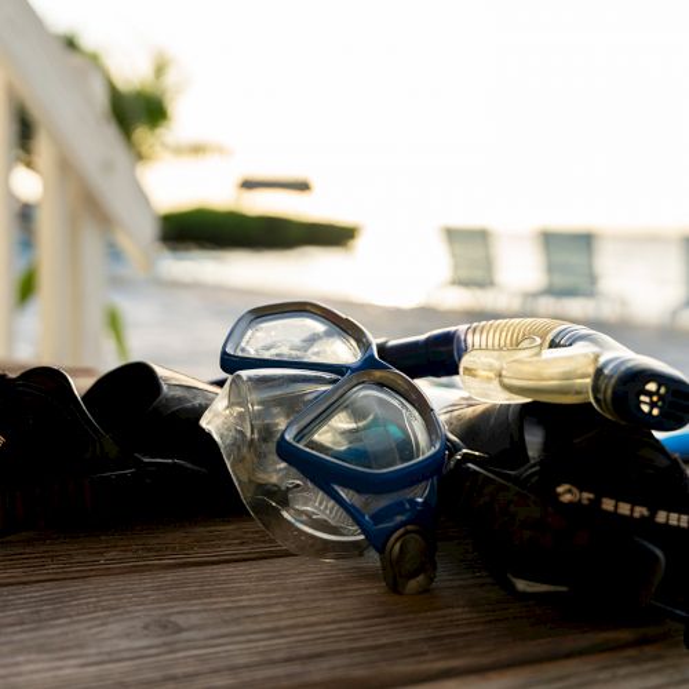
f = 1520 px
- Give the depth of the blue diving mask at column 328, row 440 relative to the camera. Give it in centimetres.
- About 85.4 centimetres.
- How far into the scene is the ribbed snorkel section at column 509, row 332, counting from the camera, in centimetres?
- About 97.4 centimetres.
